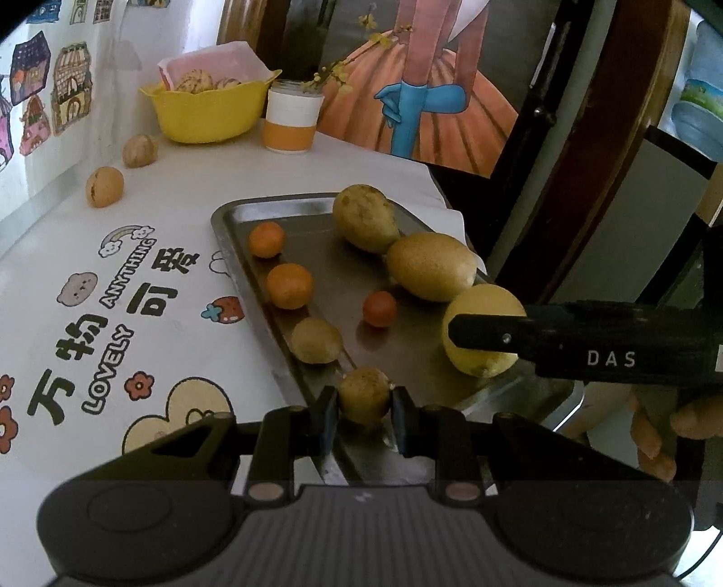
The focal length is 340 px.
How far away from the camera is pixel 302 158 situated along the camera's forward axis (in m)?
0.443

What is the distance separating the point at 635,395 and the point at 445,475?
16.1 centimetres

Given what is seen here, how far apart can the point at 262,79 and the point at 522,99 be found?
2.532 ft

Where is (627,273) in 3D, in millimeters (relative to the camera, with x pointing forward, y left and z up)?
(564, -580, 83)

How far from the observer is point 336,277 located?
0.850ft

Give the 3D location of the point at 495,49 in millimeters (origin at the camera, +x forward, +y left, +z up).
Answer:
(646, -356, 709)

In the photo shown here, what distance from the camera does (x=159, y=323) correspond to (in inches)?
7.32

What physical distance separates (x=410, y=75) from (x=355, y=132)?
0.705 feet

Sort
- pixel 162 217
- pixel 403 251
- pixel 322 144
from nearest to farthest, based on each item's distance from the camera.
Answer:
pixel 403 251, pixel 162 217, pixel 322 144

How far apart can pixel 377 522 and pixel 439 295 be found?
203 millimetres

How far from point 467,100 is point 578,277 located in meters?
0.561

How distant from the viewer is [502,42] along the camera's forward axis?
0.628 meters

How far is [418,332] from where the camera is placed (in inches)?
9.18

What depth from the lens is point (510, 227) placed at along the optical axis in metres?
1.063

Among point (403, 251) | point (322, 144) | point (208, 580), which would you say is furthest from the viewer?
point (322, 144)

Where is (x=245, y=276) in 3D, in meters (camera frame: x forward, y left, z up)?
(0.215, 0.080, 0.024)

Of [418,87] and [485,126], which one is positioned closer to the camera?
[418,87]

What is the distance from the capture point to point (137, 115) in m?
0.357

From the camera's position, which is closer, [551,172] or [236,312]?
[236,312]

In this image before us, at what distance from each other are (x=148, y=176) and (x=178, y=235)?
153 millimetres

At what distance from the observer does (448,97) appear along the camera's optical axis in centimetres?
74.5

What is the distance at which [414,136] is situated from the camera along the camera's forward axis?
0.820 meters

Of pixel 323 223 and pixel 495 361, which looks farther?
pixel 323 223
